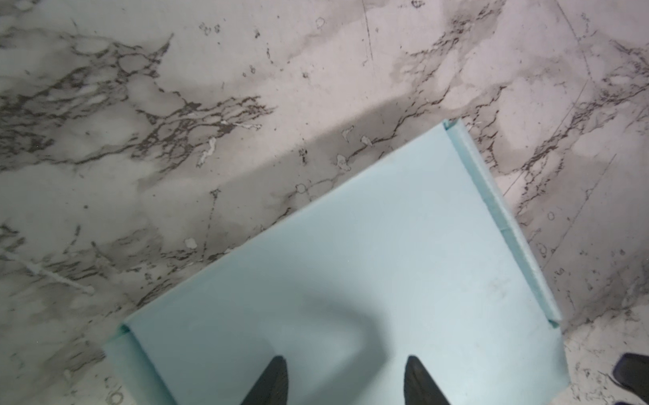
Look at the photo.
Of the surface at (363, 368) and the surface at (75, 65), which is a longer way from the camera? the surface at (75, 65)
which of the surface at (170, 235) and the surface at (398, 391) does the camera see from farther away the surface at (170, 235)
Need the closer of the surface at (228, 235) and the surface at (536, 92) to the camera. the surface at (228, 235)
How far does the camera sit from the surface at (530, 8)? approximately 18 cm
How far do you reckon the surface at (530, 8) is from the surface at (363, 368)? approximately 24 cm
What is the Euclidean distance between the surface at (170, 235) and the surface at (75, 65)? approximately 8 cm
